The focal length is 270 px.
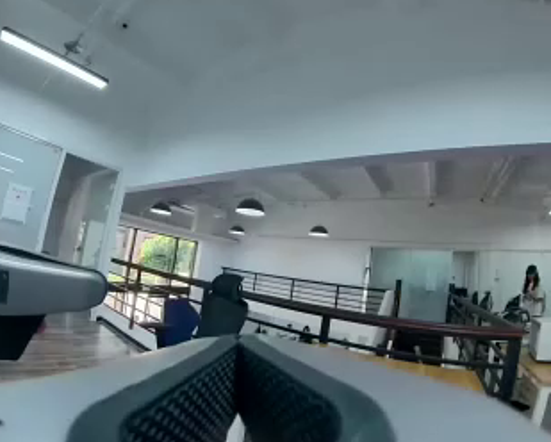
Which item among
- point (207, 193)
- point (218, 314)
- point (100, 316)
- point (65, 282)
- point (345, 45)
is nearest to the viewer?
point (65, 282)

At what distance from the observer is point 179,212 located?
568.2 centimetres

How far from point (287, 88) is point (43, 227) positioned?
344.1cm

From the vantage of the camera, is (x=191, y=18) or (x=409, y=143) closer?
(x=409, y=143)

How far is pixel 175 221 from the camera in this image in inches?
222.35

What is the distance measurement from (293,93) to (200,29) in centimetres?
137.6

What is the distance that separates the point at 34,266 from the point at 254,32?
3.32m

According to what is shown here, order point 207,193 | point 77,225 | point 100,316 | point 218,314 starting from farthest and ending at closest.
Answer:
point 207,193, point 77,225, point 100,316, point 218,314

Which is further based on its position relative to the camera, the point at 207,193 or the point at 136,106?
the point at 207,193

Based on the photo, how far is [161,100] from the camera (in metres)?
3.79

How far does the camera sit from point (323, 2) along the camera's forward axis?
2215 millimetres

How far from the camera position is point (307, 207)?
22.185 ft

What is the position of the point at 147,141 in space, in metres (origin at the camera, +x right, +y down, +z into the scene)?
(-1.989, -1.229, 3.766)

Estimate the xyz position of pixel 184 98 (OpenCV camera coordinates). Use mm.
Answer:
(-1287, -1757, 3474)

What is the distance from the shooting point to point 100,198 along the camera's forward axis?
12.272 feet

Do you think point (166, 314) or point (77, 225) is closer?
point (166, 314)

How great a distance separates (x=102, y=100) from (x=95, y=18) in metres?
1.32

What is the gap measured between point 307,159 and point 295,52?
132.0 centimetres

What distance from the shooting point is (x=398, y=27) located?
6.562 feet

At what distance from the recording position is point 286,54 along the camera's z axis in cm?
262.4

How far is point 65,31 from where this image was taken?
2.23m

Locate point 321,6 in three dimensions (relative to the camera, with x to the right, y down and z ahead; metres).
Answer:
(0.527, -2.164, 2.259)

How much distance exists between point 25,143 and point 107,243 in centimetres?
179.7
